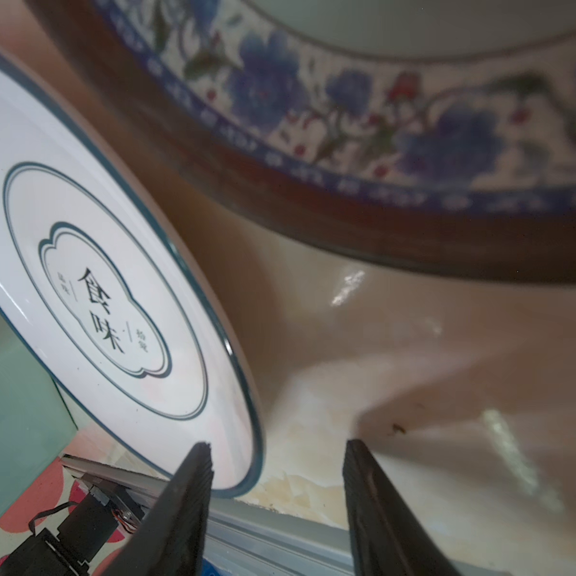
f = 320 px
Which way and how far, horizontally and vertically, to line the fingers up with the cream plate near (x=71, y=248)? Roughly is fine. Left by 8 cm, up by 4 cm
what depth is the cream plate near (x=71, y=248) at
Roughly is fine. About 12 cm
